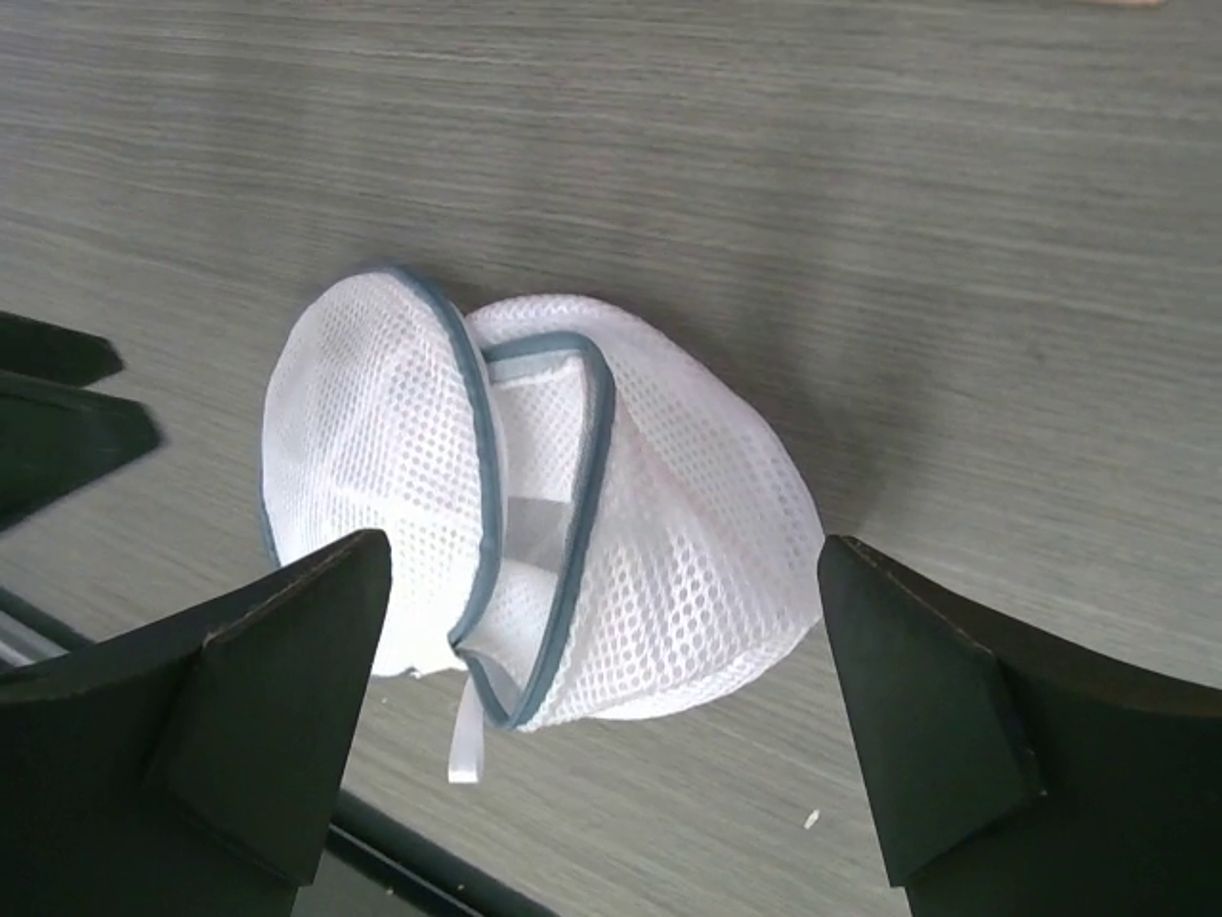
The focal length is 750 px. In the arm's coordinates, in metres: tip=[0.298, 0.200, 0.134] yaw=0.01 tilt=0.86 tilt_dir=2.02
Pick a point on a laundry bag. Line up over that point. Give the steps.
Laundry bag: pixel (604, 530)
Spot straight below the gripper: (680, 511)
Offset right in the image ≈ -0.015 m
Offset up in the image ≈ -0.004 m
Image right, in the arm's axes = (cos(yaw), sin(yaw)) = (cos(0.01), sin(0.01)) = (1.000, 0.010)
Image up, in the arm's axes = (-sin(yaw), cos(yaw)) = (-0.010, 1.000)
Move = offset right × image right + offset up × image up = -0.015 × (1.000, 0.010) + (-0.004) × (-0.010, 1.000) = (-0.015, -0.004) m
New position = tip + move = (0.298, 0.200) + (-0.015, -0.004) = (0.283, 0.196) m
Length of the move = √((-0.015)² + (-0.004)²) = 0.016 m
Lined up to begin with (within 0.02 m)? 0.016 < 0.02, so yes
